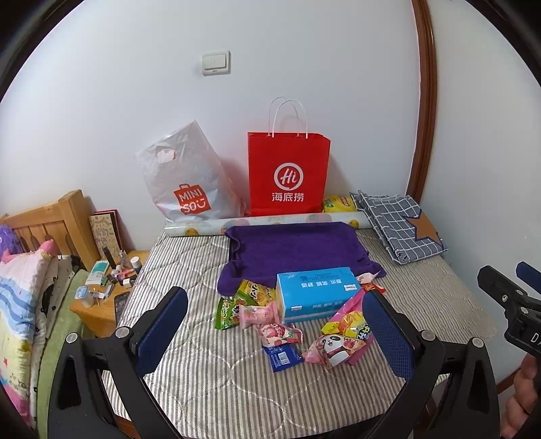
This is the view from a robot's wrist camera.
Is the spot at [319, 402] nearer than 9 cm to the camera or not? No.
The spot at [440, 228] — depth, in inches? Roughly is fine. The camera is 25 in from the spot at [440, 228].
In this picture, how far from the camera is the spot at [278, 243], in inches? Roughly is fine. The camera is 22 in from the spot at [278, 243].
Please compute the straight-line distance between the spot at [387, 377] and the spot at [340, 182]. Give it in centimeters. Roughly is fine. I get 65 cm.
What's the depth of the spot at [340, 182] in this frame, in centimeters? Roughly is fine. The camera is 74 cm from the spot at [340, 182].
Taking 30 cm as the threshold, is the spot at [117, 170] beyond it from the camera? Yes.
